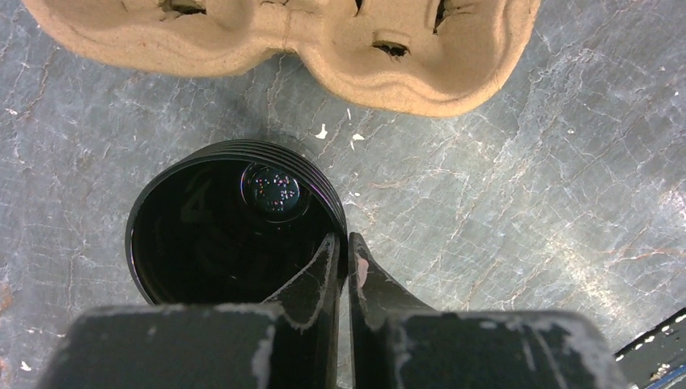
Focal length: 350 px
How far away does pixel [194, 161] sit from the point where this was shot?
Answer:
13.3 centimetres
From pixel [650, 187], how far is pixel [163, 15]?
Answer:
35.8 centimetres
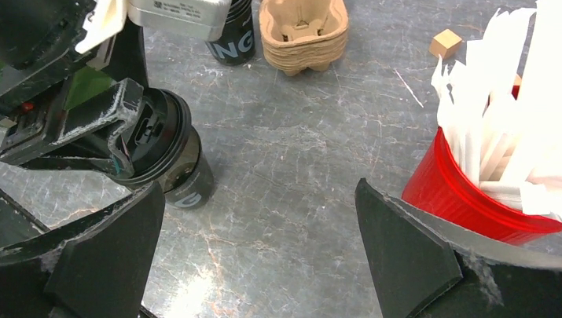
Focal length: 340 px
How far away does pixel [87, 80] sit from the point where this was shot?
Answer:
19.1 centimetres
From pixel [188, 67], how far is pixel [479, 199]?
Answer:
42.0 centimetres
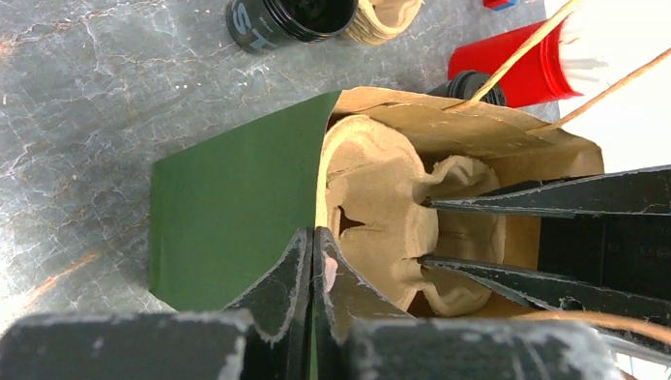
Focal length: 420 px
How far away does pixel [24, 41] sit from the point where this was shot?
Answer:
30.0 centimetres
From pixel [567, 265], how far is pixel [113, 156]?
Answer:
33.8 centimetres
